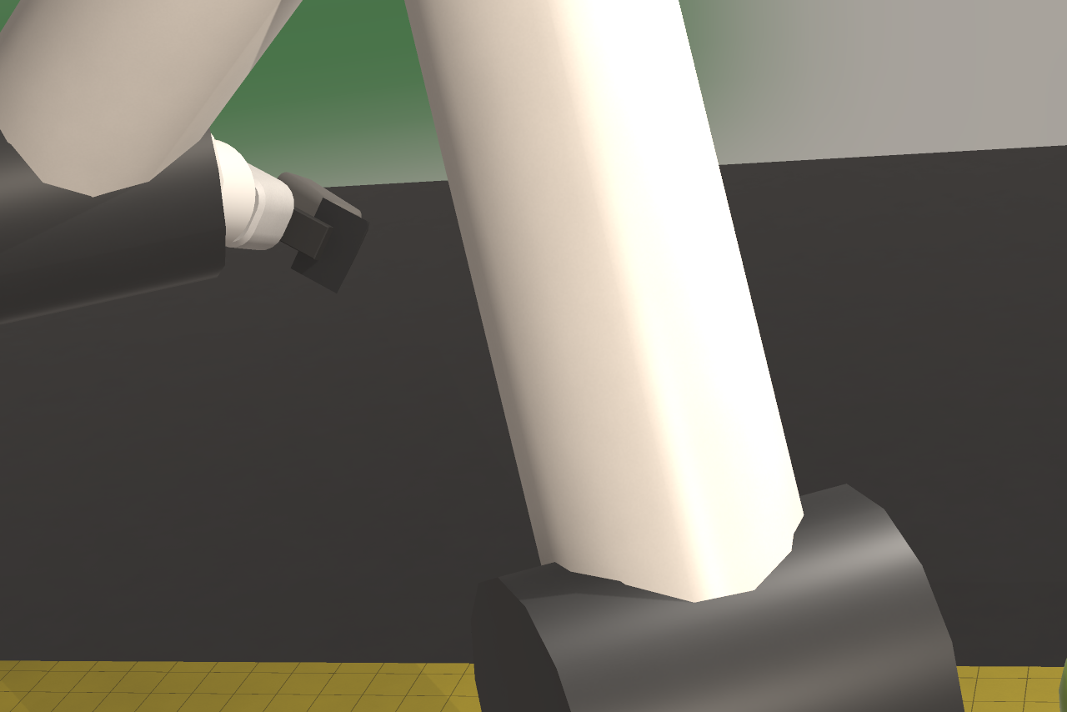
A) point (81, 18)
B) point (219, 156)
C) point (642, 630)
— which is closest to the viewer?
point (642, 630)

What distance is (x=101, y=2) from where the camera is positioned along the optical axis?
0.765 meters

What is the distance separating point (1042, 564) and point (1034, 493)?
256mm

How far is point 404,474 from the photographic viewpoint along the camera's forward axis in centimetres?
388.6

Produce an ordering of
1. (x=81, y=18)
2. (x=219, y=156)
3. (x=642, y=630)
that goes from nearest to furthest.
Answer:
(x=642, y=630) < (x=81, y=18) < (x=219, y=156)

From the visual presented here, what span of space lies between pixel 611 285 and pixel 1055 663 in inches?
95.89

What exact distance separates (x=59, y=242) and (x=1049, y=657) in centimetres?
235.0

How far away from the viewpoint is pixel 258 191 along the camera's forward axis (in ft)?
3.221

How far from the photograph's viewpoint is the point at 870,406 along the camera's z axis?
3915 millimetres

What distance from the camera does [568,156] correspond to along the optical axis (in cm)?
64.9

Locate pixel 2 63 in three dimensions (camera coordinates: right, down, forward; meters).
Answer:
(-0.187, -0.103, 0.806)

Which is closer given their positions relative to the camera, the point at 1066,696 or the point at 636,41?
the point at 636,41

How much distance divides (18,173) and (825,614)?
13.39 inches

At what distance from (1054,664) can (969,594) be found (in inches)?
9.68

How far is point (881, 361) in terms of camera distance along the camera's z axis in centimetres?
412.1

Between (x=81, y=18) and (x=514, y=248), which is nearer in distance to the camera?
(x=514, y=248)

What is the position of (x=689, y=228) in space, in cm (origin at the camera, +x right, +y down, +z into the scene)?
(4.5, -3.7, 65.8)

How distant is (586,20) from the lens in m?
0.651

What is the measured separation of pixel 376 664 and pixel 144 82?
1.552ft

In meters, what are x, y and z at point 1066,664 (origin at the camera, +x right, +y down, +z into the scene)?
(0.226, 0.131, 0.970)

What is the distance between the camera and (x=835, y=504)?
2.243 ft

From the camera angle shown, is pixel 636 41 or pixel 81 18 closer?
pixel 636 41

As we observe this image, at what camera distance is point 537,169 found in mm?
651
